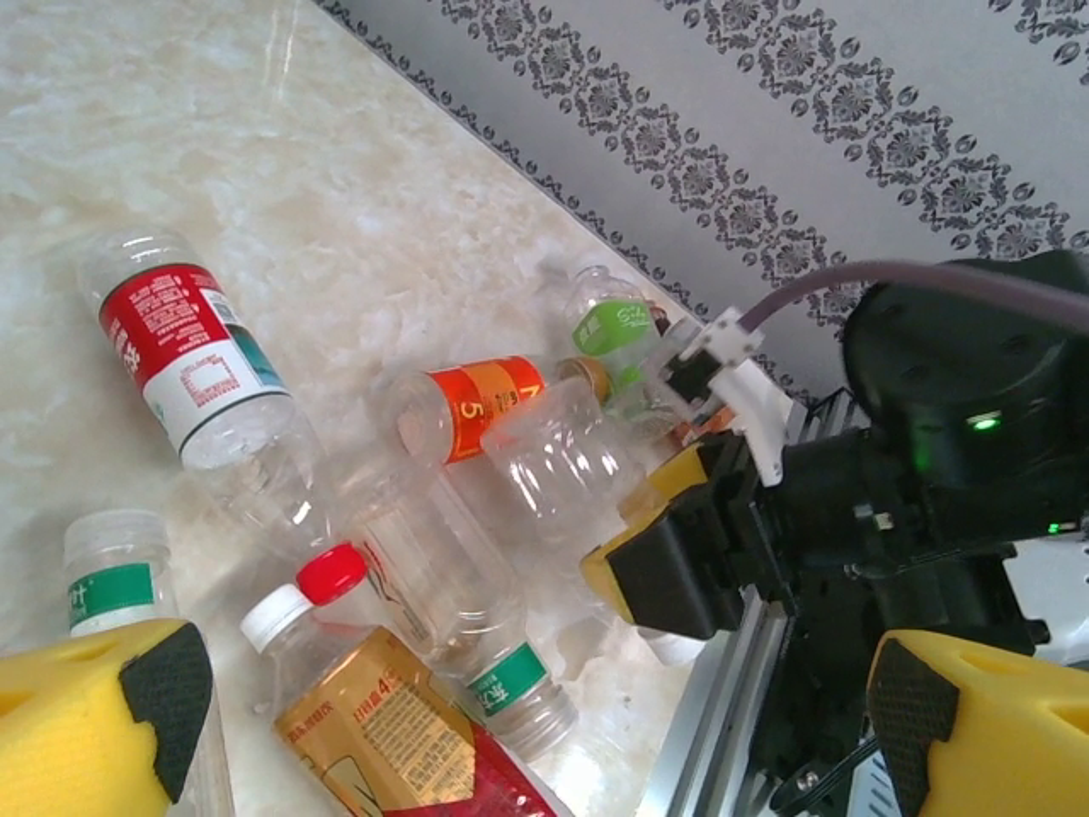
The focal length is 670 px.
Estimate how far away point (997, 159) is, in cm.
52.0
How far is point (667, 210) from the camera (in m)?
0.68
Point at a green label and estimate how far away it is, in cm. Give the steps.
Location: (504, 673)
Opposite edges: (481, 700), (538, 660)
Span in the image = √((538 − 481)² + (700 − 660)²) = 70 px
True span ≈ 3.4 cm
Depth = focal length × true span / span in the image = 670 × 3.4 / 70 = 32.5 cm
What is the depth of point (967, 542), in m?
0.25
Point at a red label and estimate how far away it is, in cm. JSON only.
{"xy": [497, 787], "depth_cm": 28.1}
